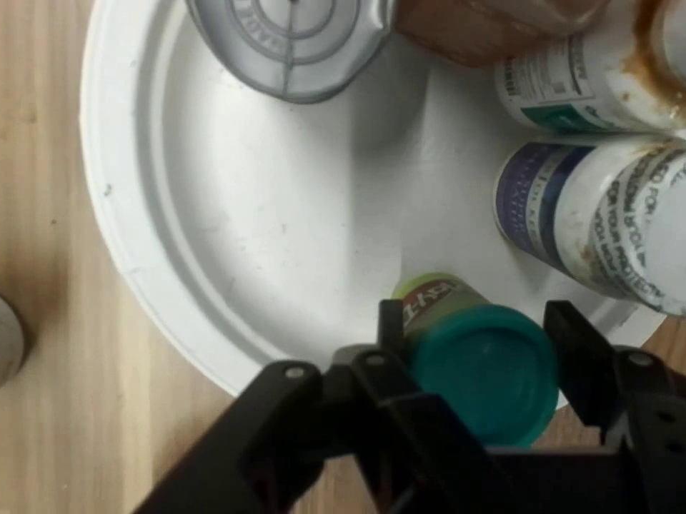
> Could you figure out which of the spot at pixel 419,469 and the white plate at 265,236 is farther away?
The white plate at 265,236
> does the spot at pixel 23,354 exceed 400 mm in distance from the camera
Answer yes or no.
No
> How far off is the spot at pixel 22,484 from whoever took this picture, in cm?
Around 21.4 cm
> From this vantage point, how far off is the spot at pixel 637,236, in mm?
Around 113 mm
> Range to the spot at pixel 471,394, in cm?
Around 14.9 cm
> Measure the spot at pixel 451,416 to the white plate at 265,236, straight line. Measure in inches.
Around 4.4 in
